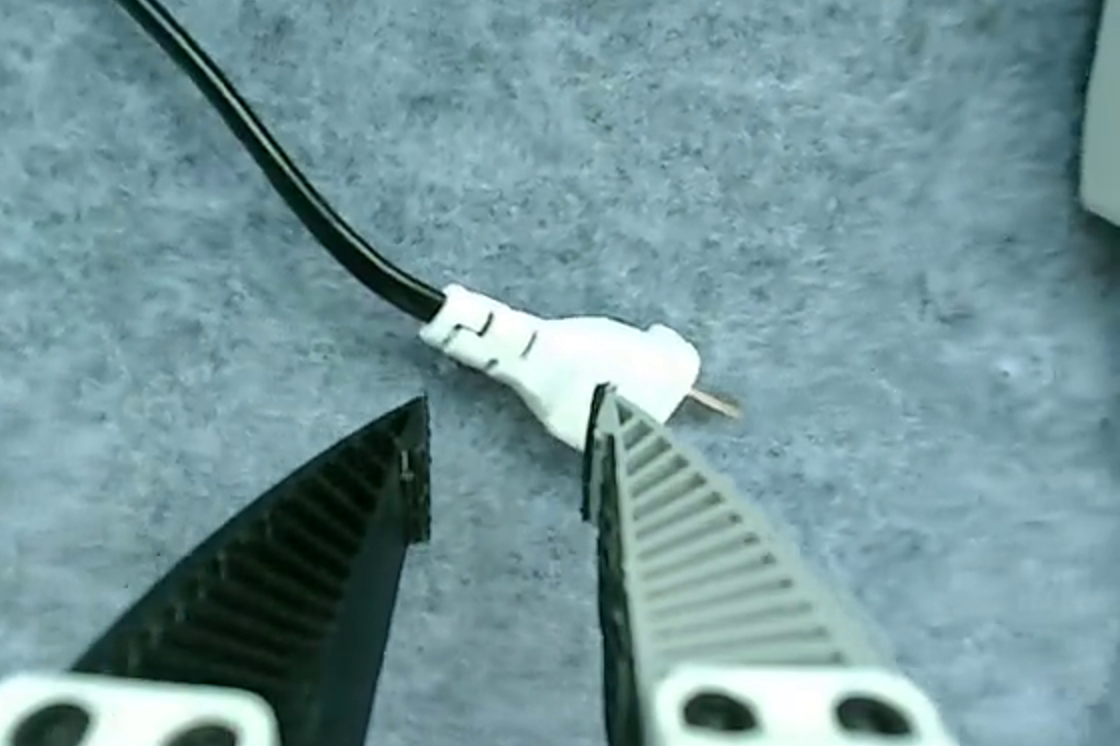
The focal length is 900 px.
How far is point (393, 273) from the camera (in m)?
0.130
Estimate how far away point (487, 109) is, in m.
0.132
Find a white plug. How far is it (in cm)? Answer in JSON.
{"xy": [553, 361], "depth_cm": 13.0}
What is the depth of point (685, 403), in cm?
14.4
